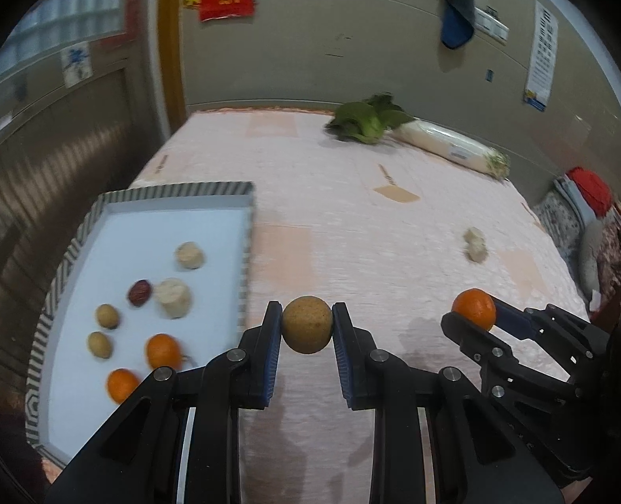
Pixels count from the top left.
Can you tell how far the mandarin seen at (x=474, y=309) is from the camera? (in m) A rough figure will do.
0.13 metres or so.
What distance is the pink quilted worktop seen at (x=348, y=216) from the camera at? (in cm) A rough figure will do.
Roughly 30 centimetres.
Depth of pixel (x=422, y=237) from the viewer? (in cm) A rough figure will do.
Depth: 29 centimetres.
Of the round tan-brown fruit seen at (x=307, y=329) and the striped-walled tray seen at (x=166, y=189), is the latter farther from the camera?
yes
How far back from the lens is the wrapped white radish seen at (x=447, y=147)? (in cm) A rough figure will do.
Maybe 44 centimetres.
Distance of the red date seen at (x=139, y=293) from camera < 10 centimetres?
no
